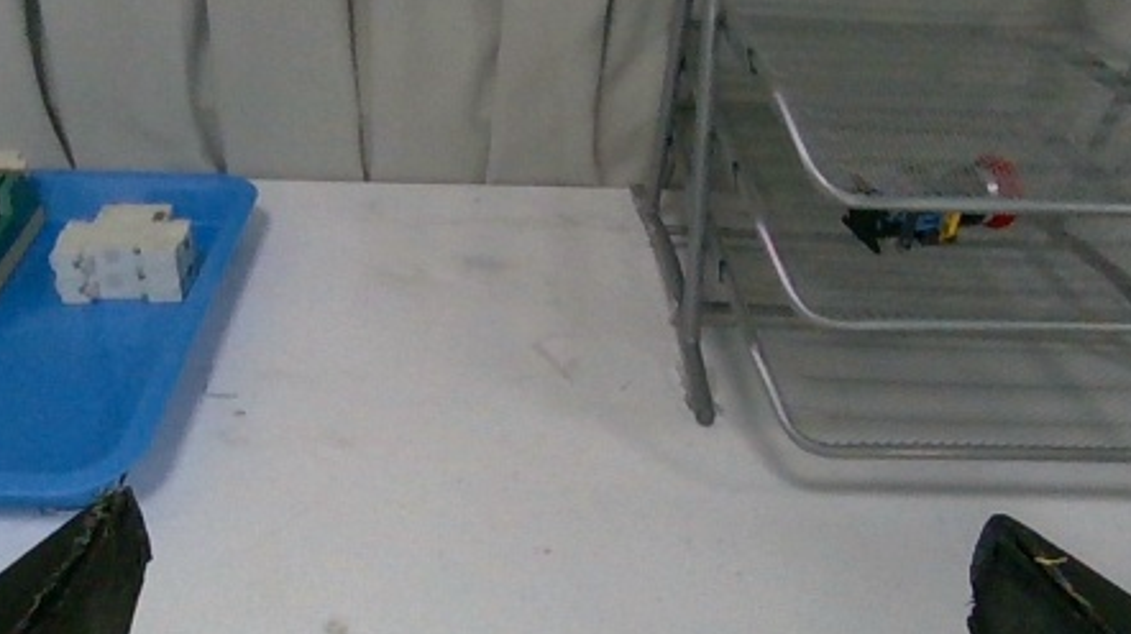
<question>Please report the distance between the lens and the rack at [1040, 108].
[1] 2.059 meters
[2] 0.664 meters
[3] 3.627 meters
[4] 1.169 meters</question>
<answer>[2] 0.664 meters</answer>
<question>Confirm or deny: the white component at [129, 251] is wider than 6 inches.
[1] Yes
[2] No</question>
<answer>[2] No</answer>
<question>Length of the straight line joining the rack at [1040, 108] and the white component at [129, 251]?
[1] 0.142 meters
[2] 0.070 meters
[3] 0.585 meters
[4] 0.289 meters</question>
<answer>[3] 0.585 meters</answer>
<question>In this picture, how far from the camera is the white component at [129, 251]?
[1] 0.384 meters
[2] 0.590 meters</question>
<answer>[2] 0.590 meters</answer>
